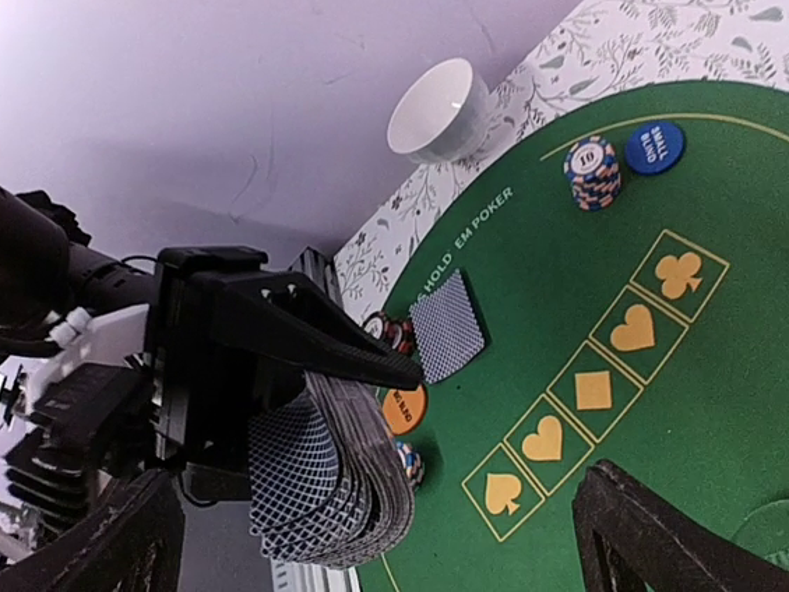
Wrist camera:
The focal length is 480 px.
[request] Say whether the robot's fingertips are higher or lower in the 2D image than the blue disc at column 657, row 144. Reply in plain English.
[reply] The robot's fingertips are lower in the 2D image.
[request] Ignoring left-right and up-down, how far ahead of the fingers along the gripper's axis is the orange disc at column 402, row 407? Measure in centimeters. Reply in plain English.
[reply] Around 23.0 centimetres to go.
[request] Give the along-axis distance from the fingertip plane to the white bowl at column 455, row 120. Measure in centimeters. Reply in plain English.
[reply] It's 36.2 centimetres.
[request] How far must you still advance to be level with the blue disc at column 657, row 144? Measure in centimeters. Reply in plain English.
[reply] Still 24.0 centimetres.
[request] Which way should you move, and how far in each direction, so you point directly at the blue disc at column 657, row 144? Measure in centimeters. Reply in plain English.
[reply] Move 20.7 centimetres to the right and 3.2 centimetres up.
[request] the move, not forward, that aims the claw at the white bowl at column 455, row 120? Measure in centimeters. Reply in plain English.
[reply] Needs 7.5 centimetres to the right and 2.0 centimetres up to point at the white bowl at column 455, row 120.
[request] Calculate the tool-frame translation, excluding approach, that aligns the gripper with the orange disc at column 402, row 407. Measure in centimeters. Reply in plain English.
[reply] The alignment correction needed for the orange disc at column 402, row 407 in gripper coordinates is 2.5 centimetres to the right and 19.1 centimetres down.
